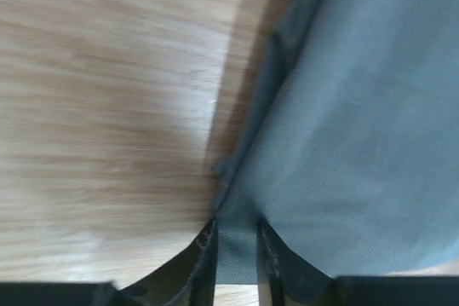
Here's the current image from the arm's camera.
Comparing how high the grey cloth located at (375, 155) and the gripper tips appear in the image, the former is higher.
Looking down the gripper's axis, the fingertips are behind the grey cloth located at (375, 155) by 1.4 inches.
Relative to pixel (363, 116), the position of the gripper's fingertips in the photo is lower.
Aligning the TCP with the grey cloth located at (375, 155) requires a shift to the right.
